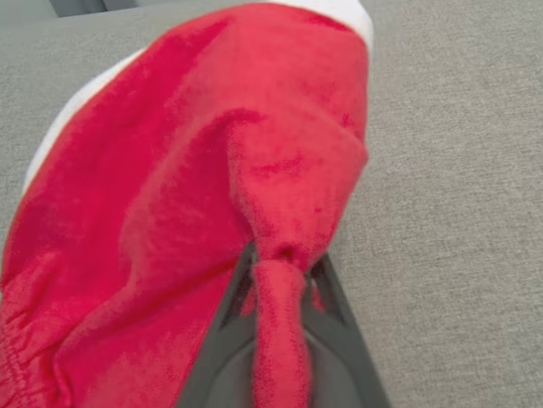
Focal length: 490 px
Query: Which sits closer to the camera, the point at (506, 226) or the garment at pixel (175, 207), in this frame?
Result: garment at pixel (175, 207)
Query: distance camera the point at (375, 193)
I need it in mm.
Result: 227
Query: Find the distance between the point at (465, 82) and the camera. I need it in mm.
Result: 263
